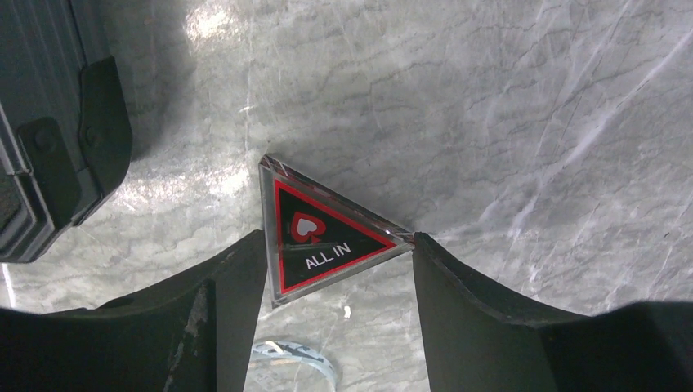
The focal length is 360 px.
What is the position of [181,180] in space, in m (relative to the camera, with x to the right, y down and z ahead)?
(-0.068, -0.005, 0.140)

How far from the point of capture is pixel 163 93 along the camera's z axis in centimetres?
12.5

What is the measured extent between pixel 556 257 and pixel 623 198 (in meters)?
0.04

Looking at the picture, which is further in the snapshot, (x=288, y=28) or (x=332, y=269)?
(x=332, y=269)

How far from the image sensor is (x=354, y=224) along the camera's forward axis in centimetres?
14.3

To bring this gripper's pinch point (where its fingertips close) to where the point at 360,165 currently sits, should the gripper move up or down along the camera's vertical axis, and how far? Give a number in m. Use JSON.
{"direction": "up", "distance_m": 0.030}

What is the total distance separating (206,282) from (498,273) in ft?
0.44

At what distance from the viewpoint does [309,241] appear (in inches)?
5.73

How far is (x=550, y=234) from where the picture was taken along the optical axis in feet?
0.52

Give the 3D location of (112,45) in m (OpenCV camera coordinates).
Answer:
(-0.080, -0.050, 0.117)

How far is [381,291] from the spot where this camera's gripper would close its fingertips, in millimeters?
40

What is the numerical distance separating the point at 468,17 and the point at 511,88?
0.03 meters

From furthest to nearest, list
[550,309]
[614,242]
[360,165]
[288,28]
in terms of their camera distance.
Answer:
[614,242], [360,165], [288,28], [550,309]

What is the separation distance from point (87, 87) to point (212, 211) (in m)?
0.06

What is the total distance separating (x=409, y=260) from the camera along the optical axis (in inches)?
6.39

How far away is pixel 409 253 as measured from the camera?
0.16 meters

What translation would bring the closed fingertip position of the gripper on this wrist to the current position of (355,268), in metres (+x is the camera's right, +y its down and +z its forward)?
(0.007, 0.013, 0.003)

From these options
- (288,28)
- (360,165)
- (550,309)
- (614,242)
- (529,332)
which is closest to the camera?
(529,332)

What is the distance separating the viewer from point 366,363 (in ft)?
0.64

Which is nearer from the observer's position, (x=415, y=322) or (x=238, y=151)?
(x=238, y=151)

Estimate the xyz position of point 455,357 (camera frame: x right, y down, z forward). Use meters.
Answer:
(0.024, 0.039, 0.084)

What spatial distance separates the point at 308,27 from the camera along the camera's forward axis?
0.12 metres

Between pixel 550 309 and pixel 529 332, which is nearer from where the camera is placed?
pixel 529 332

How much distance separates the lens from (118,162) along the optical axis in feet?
0.36

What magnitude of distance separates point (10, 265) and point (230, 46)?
14.3 centimetres

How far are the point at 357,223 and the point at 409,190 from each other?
0.03m

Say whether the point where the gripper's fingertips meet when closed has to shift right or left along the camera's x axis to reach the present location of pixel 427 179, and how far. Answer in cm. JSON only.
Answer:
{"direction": "right", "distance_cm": 3.6}
